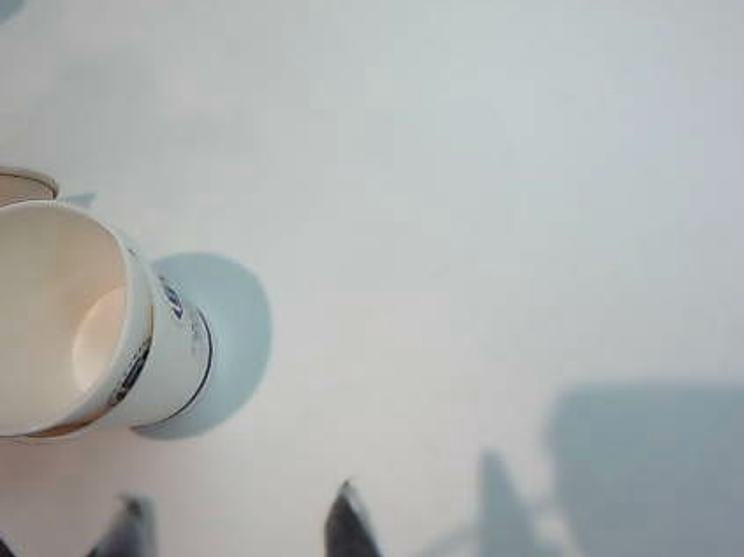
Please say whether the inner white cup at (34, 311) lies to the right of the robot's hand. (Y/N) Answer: N.
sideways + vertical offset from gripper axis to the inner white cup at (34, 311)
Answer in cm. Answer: 10.8 centimetres to the left; 12.5 centimetres down.
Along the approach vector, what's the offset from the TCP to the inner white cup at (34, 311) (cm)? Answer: 18.1 centimetres.
